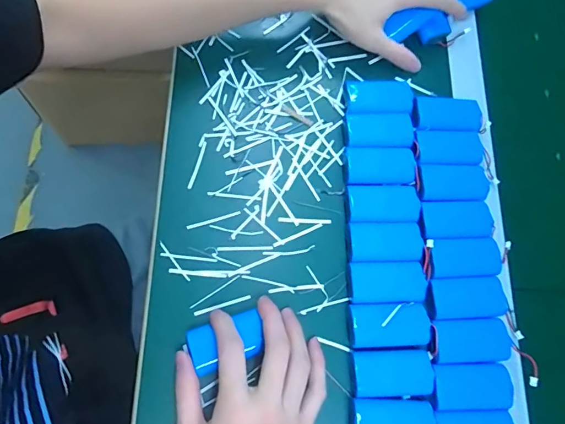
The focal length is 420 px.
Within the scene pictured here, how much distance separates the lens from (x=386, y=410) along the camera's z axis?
1.154 ft

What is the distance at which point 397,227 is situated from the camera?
0.394 m

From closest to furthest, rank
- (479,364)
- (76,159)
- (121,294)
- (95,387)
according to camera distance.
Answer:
(479,364)
(95,387)
(121,294)
(76,159)

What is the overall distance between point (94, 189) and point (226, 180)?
789 millimetres

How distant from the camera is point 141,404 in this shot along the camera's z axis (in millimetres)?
344

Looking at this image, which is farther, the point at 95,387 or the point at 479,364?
the point at 95,387

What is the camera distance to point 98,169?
1.100 m

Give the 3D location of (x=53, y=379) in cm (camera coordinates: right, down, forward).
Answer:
(-21.6, 15.9, 39.9)

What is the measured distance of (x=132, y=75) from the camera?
87.2 cm

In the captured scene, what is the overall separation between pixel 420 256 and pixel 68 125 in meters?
0.951

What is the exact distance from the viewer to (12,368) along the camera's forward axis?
35.3 centimetres

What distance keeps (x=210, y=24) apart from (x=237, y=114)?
0.086 m

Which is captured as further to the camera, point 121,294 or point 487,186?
point 121,294

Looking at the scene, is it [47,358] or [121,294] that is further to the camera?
[121,294]

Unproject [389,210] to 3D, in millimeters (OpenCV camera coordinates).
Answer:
(101, -2, 399)

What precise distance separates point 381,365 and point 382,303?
0.052m

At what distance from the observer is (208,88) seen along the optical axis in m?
0.427

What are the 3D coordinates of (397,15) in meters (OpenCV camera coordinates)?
(0.119, -0.204, 0.438)

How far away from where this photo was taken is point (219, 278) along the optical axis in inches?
14.85

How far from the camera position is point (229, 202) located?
1.307 feet

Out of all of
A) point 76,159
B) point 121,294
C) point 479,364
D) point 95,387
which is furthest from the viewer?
point 76,159

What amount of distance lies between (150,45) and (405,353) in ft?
1.173

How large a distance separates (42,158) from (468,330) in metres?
1.111
